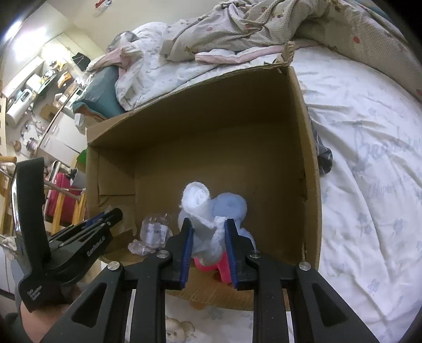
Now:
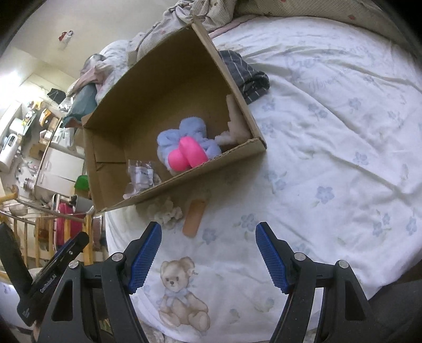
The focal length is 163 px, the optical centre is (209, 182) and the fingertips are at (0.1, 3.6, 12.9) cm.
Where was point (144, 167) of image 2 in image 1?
[158, 224]
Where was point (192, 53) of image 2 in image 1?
[264, 95]
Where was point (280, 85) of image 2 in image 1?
[341, 172]
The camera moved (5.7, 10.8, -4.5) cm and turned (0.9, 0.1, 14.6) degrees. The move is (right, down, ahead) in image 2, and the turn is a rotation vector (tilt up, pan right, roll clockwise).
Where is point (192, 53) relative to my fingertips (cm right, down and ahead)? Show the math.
Match in image 1: (264, 95)
Lens distortion: too large to triangulate
Depth by eye ≈ 18.8 cm
Right of the camera ≈ -2.6 cm
Down from the camera ≈ -19.7 cm
Offset = (right, down, depth) - fingertips = (-2.6, -19.7, 18.8) - (0.1, 3.6, 12.9) = (-2.7, -23.3, 5.9) cm
Would the fingertips close on that exact spot? no
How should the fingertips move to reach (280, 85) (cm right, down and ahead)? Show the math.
Match in image 1: (341, 172)
Lens distortion: too large to triangulate
Depth by eye ≈ 22.3 cm
Right of the camera ≈ 12.1 cm
Down from the camera ≈ -16.7 cm
Offset = (right, down, depth) - fingertips = (12.1, -16.7, 22.3) - (0.1, 3.6, 12.9) = (12.0, -20.3, 9.4) cm
Would the fingertips close on that exact spot? no
